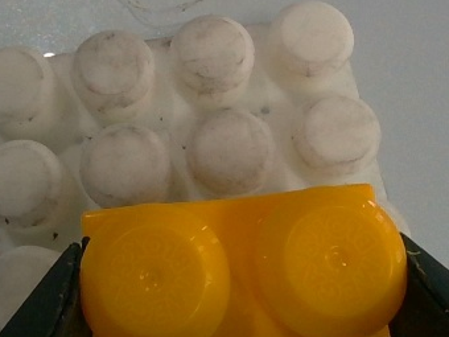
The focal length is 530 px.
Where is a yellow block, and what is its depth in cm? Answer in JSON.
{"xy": [293, 270], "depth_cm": 9.0}
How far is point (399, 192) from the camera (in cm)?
17.7
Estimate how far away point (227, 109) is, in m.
0.16
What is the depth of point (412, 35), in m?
0.19
